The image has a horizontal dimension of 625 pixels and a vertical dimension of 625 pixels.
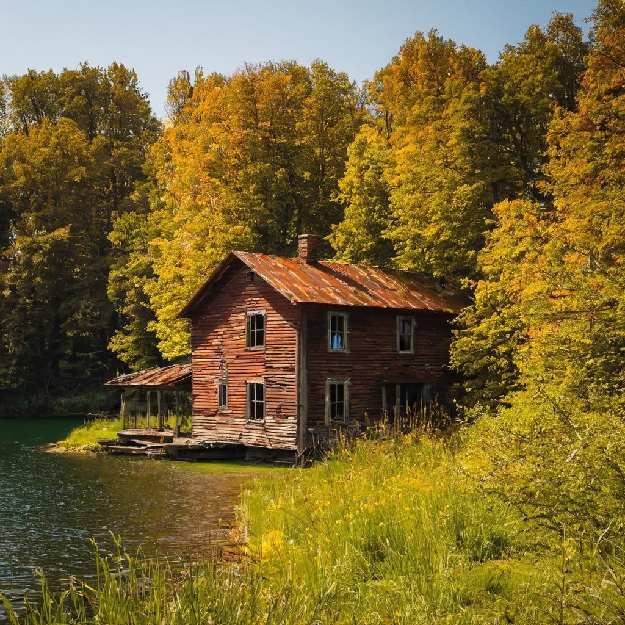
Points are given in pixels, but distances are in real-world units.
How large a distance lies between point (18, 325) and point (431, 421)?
36.8 metres

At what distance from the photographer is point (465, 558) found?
29.3ft

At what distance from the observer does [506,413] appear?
1297cm

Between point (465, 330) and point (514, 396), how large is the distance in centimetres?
673

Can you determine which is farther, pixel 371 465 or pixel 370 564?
pixel 371 465

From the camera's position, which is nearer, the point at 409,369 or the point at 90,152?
the point at 409,369

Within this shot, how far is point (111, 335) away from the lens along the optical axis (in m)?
58.4

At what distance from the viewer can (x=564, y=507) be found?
8094mm

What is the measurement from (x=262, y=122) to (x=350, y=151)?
5.77 m

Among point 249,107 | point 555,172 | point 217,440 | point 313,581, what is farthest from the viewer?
point 249,107

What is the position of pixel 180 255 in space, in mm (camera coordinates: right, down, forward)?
(-7611, -3302, 43969)

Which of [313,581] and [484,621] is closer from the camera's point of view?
[484,621]

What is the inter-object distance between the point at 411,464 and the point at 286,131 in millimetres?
34008

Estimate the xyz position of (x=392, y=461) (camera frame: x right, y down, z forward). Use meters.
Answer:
(1.43, 2.66, 13.53)

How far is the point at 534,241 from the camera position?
23.8 m

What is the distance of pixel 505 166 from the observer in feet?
111

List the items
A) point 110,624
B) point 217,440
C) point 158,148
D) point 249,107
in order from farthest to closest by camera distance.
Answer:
point 158,148 > point 249,107 > point 217,440 > point 110,624

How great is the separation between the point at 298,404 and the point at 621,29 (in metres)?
18.4

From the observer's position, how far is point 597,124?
2573cm

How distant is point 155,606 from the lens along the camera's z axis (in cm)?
642

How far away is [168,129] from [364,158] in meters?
18.4

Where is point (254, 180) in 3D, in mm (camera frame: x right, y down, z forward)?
(-3351, -7597, 43688)

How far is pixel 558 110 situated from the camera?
29.8 m
